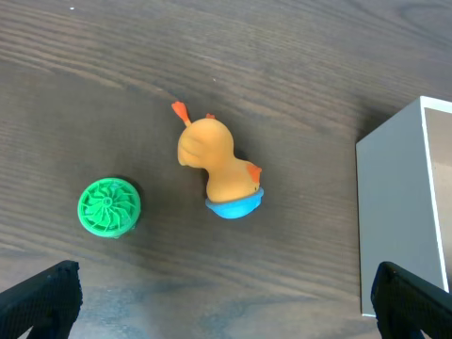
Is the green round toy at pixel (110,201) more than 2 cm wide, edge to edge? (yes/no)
yes
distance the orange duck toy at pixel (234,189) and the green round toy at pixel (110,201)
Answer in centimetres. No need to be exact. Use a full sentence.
The vector from the orange duck toy at pixel (234,189) to the green round toy at pixel (110,201) has a length of 11 cm.
